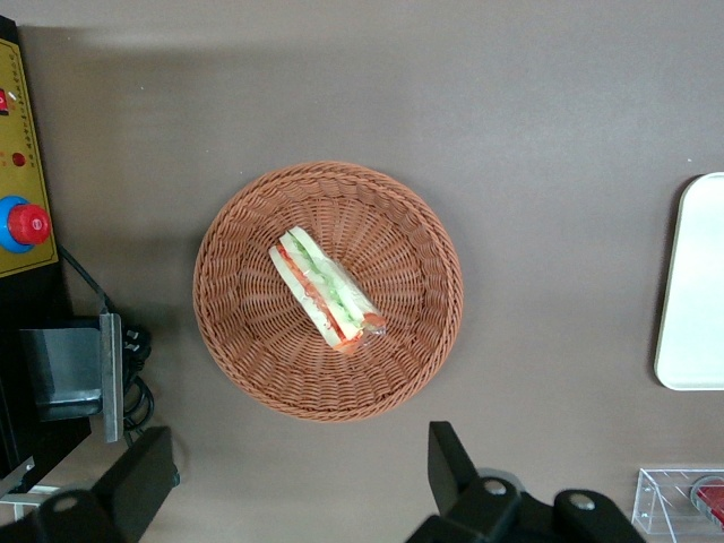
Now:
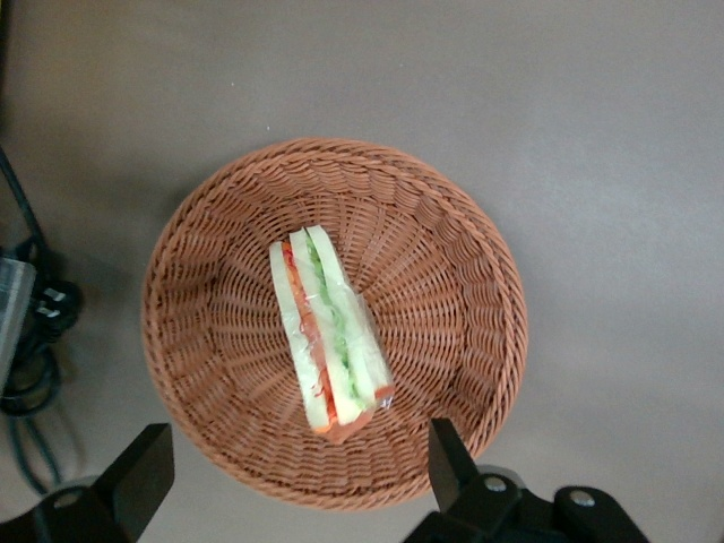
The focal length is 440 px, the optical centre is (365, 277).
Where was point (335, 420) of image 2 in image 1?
[345, 339]
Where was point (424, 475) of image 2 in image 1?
[423, 369]
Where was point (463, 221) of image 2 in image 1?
[387, 192]
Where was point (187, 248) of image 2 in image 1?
[214, 270]
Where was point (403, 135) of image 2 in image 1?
[332, 147]
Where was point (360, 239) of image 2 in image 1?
[327, 226]
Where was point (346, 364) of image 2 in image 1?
[341, 304]
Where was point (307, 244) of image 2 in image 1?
[293, 241]
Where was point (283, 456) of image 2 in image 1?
[325, 393]
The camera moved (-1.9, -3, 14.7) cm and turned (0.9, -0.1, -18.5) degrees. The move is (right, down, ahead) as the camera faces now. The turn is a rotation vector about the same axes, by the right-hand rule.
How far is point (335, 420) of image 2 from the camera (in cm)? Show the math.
Match in image 1: (345, 339)
Lens distortion: small
Corrected for the turn = (345, 339) rotated by (-0.9, 0.1, 18.5) degrees = (326, 336)
Disparity in y = 336 - 420 = -84 px
Pixels from centre = 336 - 277 = 59 px
Depth = (focal length * move down - pixels from centre * move ahead) / disparity = (440 * (-3) - 59 * 14.7) / (-84) = (-1320 - 867.3) / (-84) = -2187.3 / (-84) = 26.0 cm
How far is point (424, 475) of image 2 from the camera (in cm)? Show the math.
Match in image 1: (423, 369)
Lens distortion: small
Corrected for the turn = (423, 369) rotated by (-0.9, 0.1, 18.5) degrees = (391, 390)
Disparity in y = 390 - 475 = -85 px
Pixels from centre = 390 - 277 = 113 px
Depth = (focal length * move down - pixels from centre * move ahead) / disparity = (440 * (-3) - 113 * 14.7) / (-85) = (-1320 - 1661.1) / (-85) = -2981.1 / (-85) = 35.1 cm
